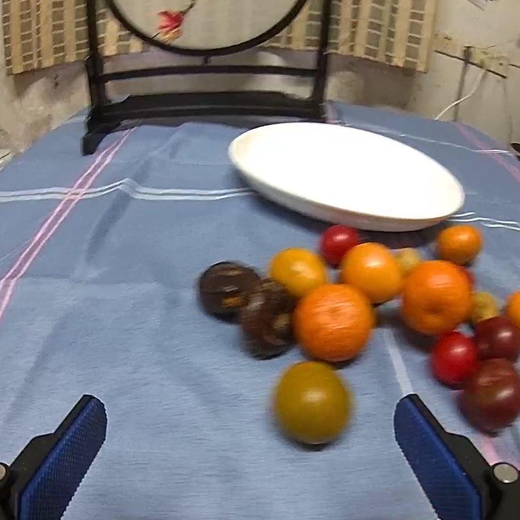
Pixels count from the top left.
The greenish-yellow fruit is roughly 37mm across.
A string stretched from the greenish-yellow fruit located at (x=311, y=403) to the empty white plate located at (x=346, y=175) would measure 310mm.
